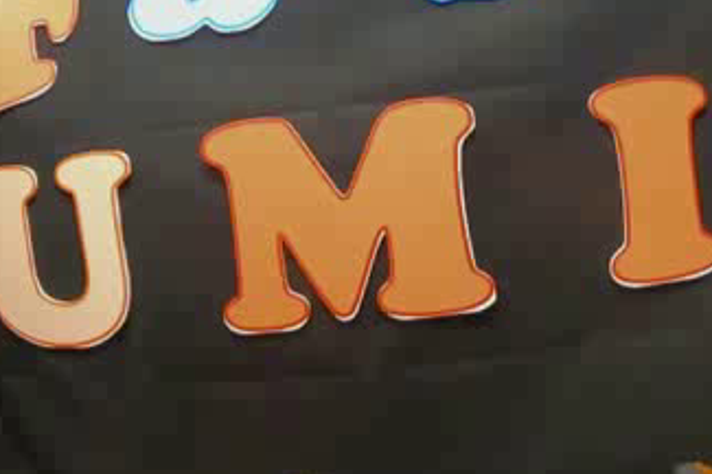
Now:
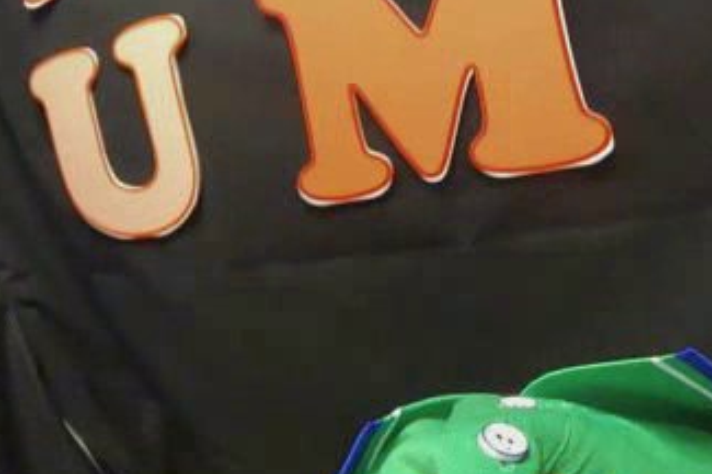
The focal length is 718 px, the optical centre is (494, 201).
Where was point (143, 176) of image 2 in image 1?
[73, 293]
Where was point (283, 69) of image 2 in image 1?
[219, 213]
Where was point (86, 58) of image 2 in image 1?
[25, 176]
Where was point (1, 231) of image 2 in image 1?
out of view
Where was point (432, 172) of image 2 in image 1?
[344, 312]
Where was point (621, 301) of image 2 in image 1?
[496, 420]
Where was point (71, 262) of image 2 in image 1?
out of view
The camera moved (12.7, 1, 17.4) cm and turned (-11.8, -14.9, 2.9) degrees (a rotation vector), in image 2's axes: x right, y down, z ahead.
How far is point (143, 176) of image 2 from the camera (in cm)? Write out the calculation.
Same point in image 1: (73, 293)
Lens distortion: too large to triangulate
Estimated depth ≈ 98.6 cm
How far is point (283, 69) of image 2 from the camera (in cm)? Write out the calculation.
Same point in image 1: (219, 213)
Lens distortion: too large to triangulate
Estimated depth ≈ 88.1 cm
